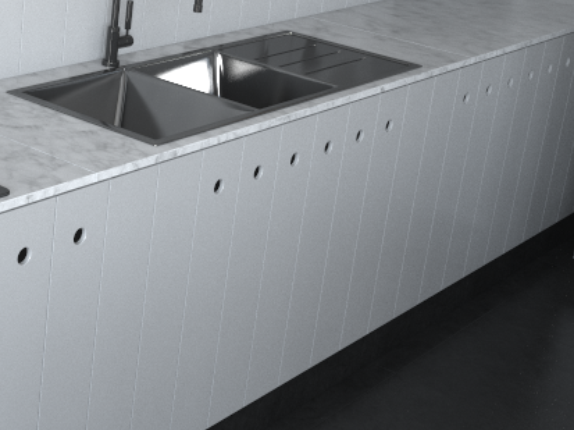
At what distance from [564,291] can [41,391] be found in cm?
249

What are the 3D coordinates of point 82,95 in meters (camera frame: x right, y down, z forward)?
(-0.49, -0.29, 2.95)

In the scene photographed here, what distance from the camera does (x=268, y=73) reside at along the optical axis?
10.8ft

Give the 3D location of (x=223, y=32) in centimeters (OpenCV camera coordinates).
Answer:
(-19, -53, 358)

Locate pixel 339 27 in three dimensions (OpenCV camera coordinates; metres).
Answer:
(0.16, -0.58, 3.85)

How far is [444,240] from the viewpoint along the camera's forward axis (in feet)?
12.8

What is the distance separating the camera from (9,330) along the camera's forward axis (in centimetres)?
228

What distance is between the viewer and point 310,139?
302cm

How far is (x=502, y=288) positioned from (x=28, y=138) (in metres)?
2.33

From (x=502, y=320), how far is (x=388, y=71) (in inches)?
45.1

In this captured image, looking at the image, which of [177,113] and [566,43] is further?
[566,43]

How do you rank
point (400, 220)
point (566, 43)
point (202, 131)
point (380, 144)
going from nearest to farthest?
1. point (202, 131)
2. point (380, 144)
3. point (400, 220)
4. point (566, 43)

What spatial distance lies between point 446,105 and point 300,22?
54 cm

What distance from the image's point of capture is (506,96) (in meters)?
3.98

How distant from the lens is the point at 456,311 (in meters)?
4.18

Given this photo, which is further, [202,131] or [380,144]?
[380,144]

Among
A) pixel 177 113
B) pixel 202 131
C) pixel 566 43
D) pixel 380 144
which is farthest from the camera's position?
pixel 566 43

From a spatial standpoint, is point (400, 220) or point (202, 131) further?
point (400, 220)

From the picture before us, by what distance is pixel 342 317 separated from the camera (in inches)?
137

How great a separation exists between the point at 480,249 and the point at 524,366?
0.46m

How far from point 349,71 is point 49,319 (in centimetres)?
130

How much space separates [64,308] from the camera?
94.8 inches

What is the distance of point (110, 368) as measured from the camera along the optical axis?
8.56 ft
